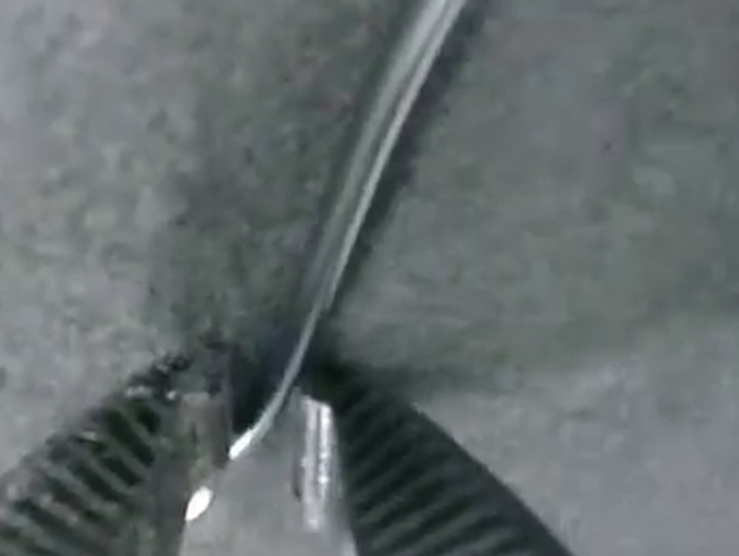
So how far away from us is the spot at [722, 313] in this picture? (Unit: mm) It's about 107 mm away.
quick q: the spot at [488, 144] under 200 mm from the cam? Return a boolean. true
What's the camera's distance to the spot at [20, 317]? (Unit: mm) About 109 mm.
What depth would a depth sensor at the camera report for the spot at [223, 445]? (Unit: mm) I'd estimate 117 mm.
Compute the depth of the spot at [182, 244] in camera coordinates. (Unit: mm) Looks like 102 mm.
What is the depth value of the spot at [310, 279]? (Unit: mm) 104 mm or so.
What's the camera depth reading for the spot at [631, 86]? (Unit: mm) I'd say 88 mm.
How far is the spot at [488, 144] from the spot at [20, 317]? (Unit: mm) Approximately 57 mm.
